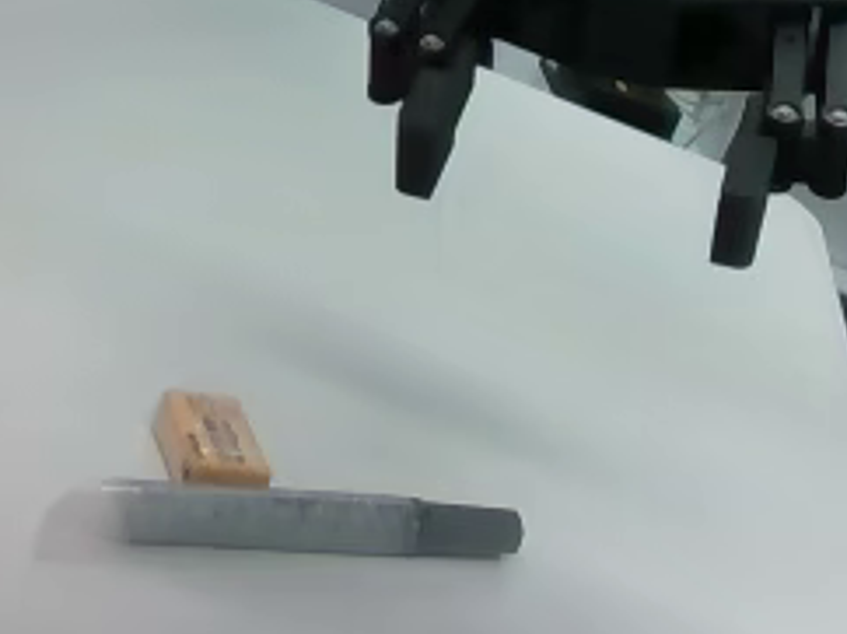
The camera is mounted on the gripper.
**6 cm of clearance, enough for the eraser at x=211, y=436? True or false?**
true

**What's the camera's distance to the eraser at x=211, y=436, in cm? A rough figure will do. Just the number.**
54

